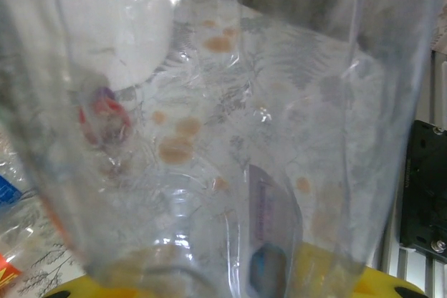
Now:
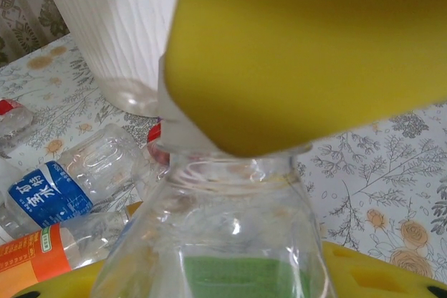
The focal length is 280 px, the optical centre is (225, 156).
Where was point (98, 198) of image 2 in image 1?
[27, 185]
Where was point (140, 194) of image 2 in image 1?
hidden
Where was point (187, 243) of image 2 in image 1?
moved
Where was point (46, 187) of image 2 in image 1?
out of view
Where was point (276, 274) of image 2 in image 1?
moved
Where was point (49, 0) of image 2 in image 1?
out of view
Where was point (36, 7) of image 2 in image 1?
out of view
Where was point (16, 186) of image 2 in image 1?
out of view
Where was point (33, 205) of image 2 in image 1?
out of view
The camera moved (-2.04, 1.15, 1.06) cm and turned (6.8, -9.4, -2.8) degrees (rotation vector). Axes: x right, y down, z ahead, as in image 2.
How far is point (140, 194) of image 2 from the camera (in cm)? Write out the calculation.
In image 1: hidden, so can't triangulate
Depth ≈ 31.9 cm
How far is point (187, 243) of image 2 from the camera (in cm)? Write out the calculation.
In image 1: it moved, so can't triangulate
Depth ≈ 6.9 cm
